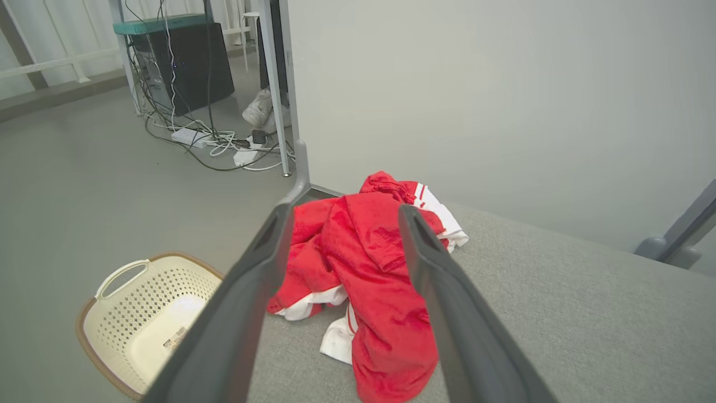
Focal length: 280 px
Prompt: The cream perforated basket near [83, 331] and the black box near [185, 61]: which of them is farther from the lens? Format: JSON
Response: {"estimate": "black box"}

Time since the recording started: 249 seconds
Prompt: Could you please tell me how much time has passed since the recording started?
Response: 249 seconds

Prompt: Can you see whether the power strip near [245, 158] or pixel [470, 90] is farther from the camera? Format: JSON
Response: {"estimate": "power strip near [245, 158]"}

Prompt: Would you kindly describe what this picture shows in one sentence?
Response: A gripper's two grey fingers reach toward a crumpled red and white piece of clothing on a grey surface, with a cream basket to the left and cables and a black box in the background.

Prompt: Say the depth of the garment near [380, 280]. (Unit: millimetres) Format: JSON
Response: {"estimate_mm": 260}

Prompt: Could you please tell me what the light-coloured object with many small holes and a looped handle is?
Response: It is a plastic basket.

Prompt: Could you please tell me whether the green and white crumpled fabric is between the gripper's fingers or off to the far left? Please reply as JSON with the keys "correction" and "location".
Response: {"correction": "The crumpled fabric is red and white, not green and white.", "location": "between the gripper's fingers"}

